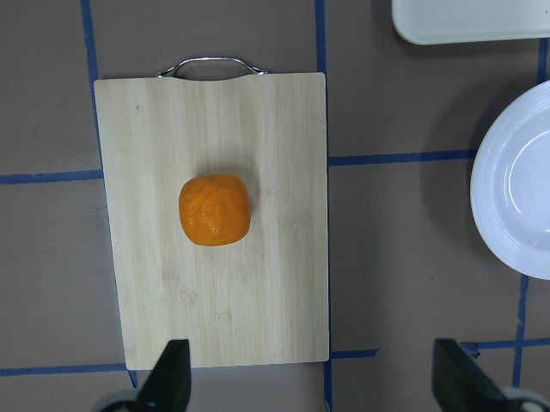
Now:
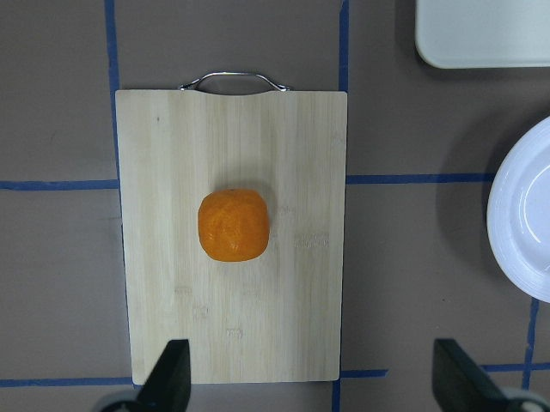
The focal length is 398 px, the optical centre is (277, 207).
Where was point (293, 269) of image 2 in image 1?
[278, 253]
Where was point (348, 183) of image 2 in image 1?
[330, 165]
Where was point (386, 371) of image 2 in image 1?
[376, 351]
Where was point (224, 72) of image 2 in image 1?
[202, 58]
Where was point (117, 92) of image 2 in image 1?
[95, 82]
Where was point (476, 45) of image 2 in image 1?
[455, 19]
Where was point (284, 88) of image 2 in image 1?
[261, 72]
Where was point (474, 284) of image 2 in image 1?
[462, 262]
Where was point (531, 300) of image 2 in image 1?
[520, 277]
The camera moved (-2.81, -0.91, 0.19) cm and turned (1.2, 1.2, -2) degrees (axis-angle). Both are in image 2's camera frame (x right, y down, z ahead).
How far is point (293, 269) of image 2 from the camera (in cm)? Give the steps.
In image 1: (278, 253)
Lens distortion: small
Corrected for the turn = (278, 253) rotated by (-1.2, -1.2, 2) degrees = (268, 261)
Parallax in x = 268 - 293 = -25 px
Pixels from centre = 268 - 277 = -9 px
Depth = (focal length · move right - pixels from centre · move ahead) / parallax = (398 · (-2.81) - (-9) · 0.19) / (-25) = (-1118.38 - (-1.71)) / (-25) = -1116.67 / (-25) = 44.7 cm
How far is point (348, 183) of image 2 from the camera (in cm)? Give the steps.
In image 1: (330, 165)
Lens distortion: small
Corrected for the turn = (330, 165) rotated by (-1.2, -1.2, 2) degrees = (323, 175)
Parallax in x = 323 - 348 = -25 px
Pixels from centre = 323 - 277 = 46 px
Depth = (focal length · move right - pixels from centre · move ahead) / parallax = (398 · (-2.81) - 46 · 0.19) / (-25) = (-1118.38 - 8.74) / (-25) = -1127.12 / (-25) = 45.1 cm
